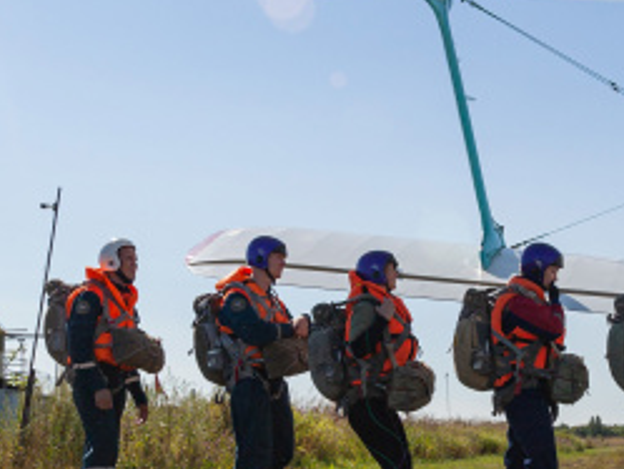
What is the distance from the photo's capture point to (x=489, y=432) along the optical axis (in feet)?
135

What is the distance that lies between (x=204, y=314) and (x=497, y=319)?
8.78ft

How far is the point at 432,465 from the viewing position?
3164cm

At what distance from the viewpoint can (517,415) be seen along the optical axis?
10.9m

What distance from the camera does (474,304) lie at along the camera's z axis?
11.3 metres

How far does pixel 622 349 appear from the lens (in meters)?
10.6

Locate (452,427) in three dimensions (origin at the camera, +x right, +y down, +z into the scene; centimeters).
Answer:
(416, 571, 3970)

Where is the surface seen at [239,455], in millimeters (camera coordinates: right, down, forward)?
(-602, 1896, 11789)

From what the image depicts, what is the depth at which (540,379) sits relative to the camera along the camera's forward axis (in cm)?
1096

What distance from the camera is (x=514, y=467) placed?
1108 cm

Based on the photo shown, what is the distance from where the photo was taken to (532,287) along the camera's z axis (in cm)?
1108

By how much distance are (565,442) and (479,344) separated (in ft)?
126

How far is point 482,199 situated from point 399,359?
3377 mm

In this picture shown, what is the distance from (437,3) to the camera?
13370 mm

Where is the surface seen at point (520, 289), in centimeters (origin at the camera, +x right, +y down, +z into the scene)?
(172, 46, 1107)
